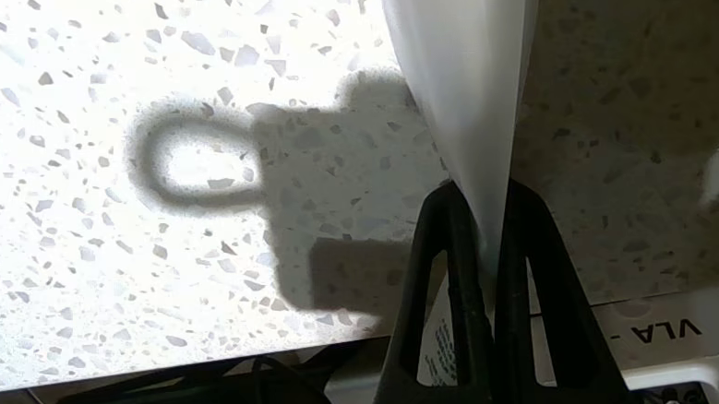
Q1. How much farther off is the speckled counter at (72, 169) than the spot at pixel (142, 11) (cm)? Answer in JSON.
A1. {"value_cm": 2}

Q2. What's the straight distance from the speckled counter at (72, 169) over to the spot at pixel (392, 135) (cm)? Answer in JSON.
A2. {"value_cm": 7}

Q3. Guess how far the spot at pixel (312, 99) is from the lens. Report lengths in cm. Answer in JSON.
A3. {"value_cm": 12}

Q4. Please verify whether the lens is less than 30 cm from the spot at pixel (392, 135). Answer in JSON.
A4. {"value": true}

